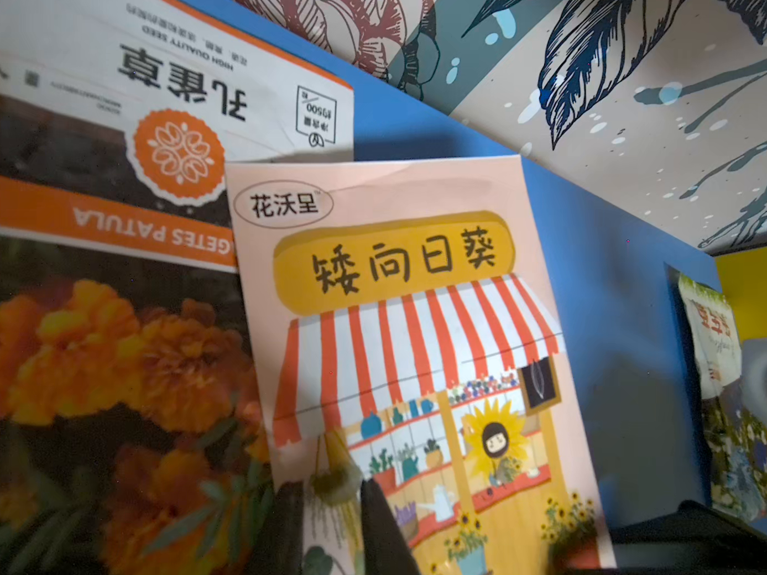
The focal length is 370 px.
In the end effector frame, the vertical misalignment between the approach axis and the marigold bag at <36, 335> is 4.6 cm up.
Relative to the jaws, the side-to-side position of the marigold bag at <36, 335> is 5.9 cm left.
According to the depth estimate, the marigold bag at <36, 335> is 7.5 cm from the camera.
